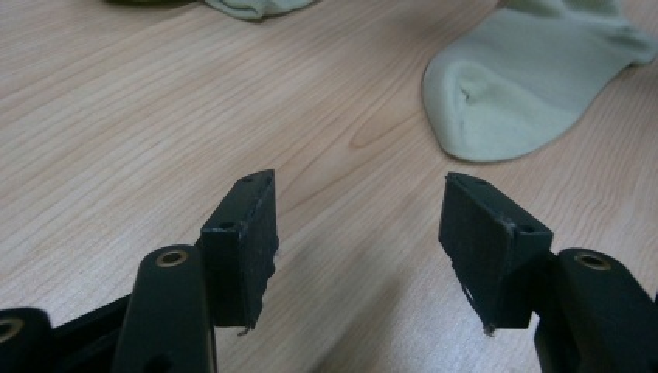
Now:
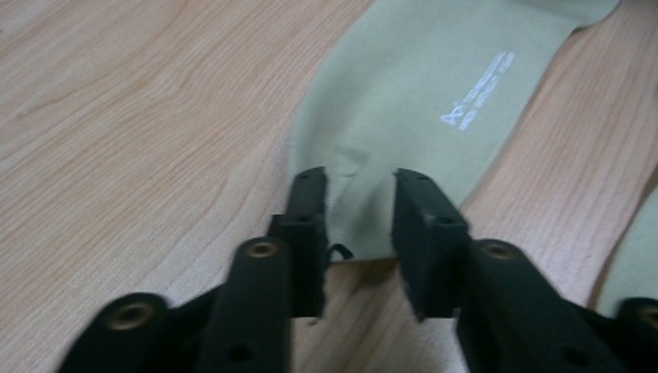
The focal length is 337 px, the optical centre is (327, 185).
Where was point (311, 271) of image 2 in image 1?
on the gripper
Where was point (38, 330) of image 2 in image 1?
[119, 18]
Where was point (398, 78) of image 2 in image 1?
out of view
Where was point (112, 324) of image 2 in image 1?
on the gripper
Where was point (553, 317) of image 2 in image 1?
on the gripper
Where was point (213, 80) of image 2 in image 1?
out of view
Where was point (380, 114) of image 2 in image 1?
out of view
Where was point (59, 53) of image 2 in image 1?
out of view
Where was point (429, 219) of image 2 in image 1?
on the gripper
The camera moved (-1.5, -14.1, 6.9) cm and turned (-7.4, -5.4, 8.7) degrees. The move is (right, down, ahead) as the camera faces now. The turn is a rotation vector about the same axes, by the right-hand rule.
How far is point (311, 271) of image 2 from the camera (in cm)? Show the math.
In image 1: it moves with the camera, so can't triangulate
Depth ~ 7.4 cm
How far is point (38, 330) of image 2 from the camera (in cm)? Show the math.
In image 1: (119, 18)
Lens distortion: small
Corrected for the turn = (119, 18) rotated by (7.4, 5.4, -8.7) degrees = (123, 4)
Disparity in y = 4 - 330 = -326 px
Pixels from centre = 4 - 185 = -181 px
Depth = (focal length * move down - pixels from centre * move ahead) / disparity = (337 * (-14.1) - (-181) * 6.9) / (-326) = (-4751.7 - (-1248.9)) / (-326) = -3502.8 / (-326) = 10.7 cm
